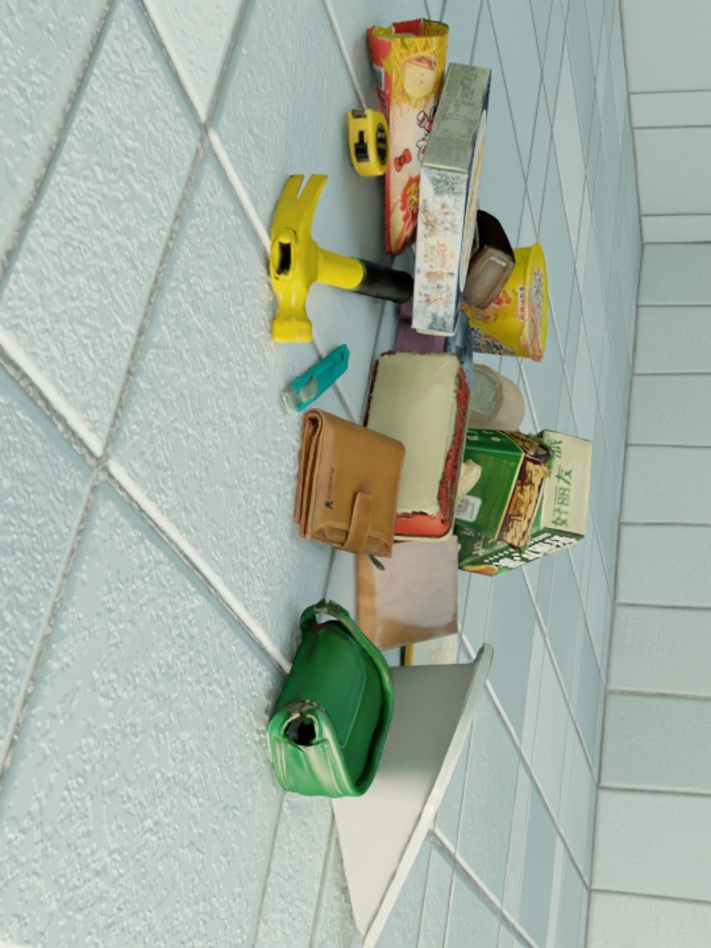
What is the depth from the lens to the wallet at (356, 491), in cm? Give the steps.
Opposite edges: (349, 420), (349, 552)
Physical size across the line of sight ~ 10.9 cm
Size in pixels = 552 - 420 = 132 px
Focal length ~ 1210 px
Distance from the camera = focal length * physical size / size in pixels = 1210 * 10.9 / 132 = 99.9 cm
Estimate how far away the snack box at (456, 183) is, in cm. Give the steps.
Opposite edges: (461, 64), (433, 335)
Physical size across the line of sight ~ 25.3 cm
Size in pixels = sqrt((461 - 433)**2 + (335 - 64)**2) = 272 px
Distance from the camera = focal length * physical size / size in pixels = 1210 * 25.3 / 272 = 112.5 cm
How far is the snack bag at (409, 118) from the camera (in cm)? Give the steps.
Opposite edges: (391, 23), (411, 244)
Physical size across the line of sight ~ 21.0 cm
Size in pixels = sqrt((411 - 391)**2 + (244 - 23)**2) = 222 px
Distance from the camera = focal length * physical size / size in pixels = 1210 * 21.0 / 222 = 114.5 cm
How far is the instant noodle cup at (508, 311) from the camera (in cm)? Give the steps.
Opposite edges: (535, 243), (535, 361)
Physical size across the line of sight ~ 13.8 cm
Size in pixels = 361 - 243 = 118 px
Distance from the camera = focal length * physical size / size in pixels = 1210 * 13.8 / 118 = 141.5 cm
